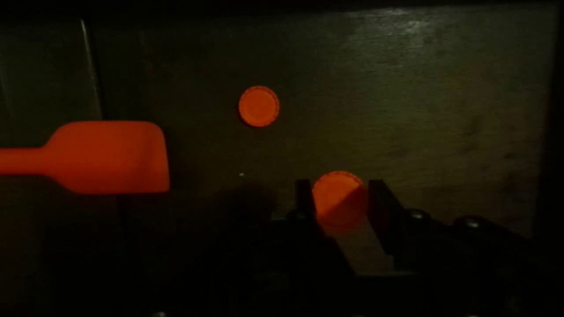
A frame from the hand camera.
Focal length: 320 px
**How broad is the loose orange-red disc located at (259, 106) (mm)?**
I'd put it at 33 mm.

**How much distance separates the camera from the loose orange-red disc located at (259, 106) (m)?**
About 0.256 m from the camera.

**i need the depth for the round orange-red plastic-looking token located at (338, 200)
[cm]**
About 18.2 cm from the camera.

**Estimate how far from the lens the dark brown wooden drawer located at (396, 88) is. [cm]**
Estimated at 26.4 cm.

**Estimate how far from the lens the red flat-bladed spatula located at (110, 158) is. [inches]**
Close to 10.0 in.

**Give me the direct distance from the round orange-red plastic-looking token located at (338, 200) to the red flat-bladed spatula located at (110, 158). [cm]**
About 18.4 cm, straight-line.

